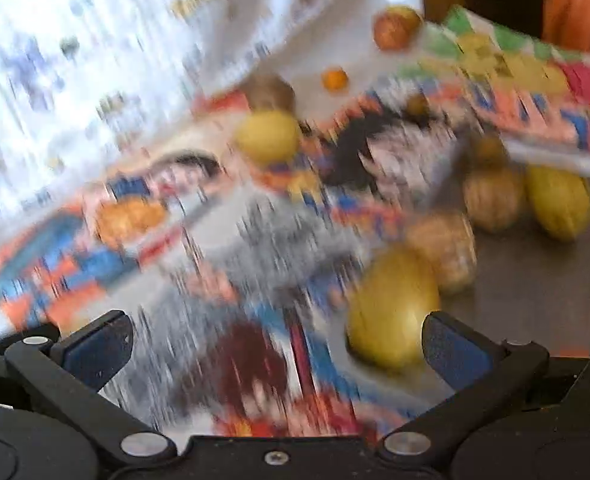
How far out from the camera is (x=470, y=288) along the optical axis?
0.295 metres

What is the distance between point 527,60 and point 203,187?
0.490 metres

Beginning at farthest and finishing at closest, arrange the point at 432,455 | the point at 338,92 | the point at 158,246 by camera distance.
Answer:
the point at 338,92
the point at 158,246
the point at 432,455

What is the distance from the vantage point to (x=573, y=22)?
67.5 cm

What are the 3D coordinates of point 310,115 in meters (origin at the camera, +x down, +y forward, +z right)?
(-0.144, 0.510, 0.019)

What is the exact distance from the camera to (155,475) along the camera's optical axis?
0.166 feet

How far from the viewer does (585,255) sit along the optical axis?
0.291 meters

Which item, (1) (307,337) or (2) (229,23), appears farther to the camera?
(2) (229,23)

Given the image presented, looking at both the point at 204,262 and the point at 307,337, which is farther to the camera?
the point at 204,262

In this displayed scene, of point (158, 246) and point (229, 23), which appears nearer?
point (158, 246)

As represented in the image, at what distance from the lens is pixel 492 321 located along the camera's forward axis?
0.890 ft

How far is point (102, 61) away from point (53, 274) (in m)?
0.197

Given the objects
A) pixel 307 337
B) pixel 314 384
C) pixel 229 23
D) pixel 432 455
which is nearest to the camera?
pixel 432 455

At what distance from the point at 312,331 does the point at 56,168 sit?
0.910ft

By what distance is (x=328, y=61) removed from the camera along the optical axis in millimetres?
622

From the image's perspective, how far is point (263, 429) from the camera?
0.774 feet

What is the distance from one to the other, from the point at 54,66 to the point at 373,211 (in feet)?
1.000

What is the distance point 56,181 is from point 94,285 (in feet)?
0.389

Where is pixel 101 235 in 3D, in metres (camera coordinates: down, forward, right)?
(-0.002, 0.388, -0.178)

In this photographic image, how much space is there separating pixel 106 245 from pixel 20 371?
1.080 feet

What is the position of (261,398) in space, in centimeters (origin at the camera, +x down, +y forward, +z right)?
(9.2, 24.8, -1.9)

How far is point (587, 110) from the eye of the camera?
387mm

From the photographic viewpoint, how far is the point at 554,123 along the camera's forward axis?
1.315ft
